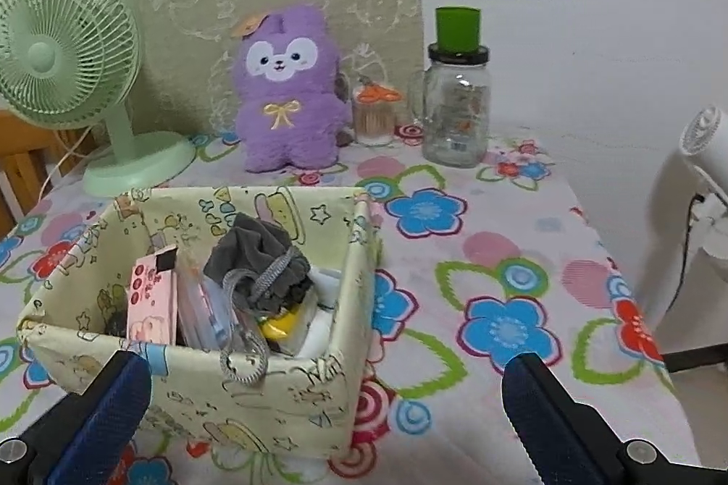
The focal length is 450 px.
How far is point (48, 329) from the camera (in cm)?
20.7
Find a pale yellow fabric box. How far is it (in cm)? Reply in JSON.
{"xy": [302, 407], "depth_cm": 20.1}
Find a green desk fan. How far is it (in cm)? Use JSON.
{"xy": [57, 31], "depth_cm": 37.2}
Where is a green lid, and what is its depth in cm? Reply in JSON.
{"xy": [459, 24], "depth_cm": 42.6}
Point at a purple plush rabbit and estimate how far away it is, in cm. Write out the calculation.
Position in the image: (290, 116)
Edge pixels: (237, 91), (334, 85)
Size in pixels = √((334 - 237)² + (91 - 85)²) = 97 px
Actual size ≈ 12.0 cm
Depth = focal length · actual size / size in pixels = 450 · 12.0 / 97 = 55.7 cm
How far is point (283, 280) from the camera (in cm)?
25.2
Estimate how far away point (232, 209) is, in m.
0.320
